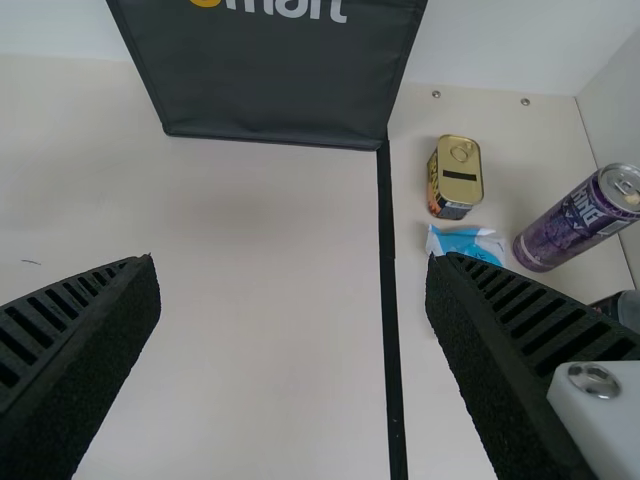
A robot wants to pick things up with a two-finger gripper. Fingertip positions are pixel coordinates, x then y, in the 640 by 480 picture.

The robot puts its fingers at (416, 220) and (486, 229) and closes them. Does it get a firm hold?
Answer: No

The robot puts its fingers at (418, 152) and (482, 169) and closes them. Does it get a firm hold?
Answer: Yes

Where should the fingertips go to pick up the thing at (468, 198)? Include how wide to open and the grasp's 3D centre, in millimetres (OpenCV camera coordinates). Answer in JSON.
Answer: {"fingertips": [[421, 212], [486, 204]], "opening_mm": 88, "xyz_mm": [168, -39, 492]}

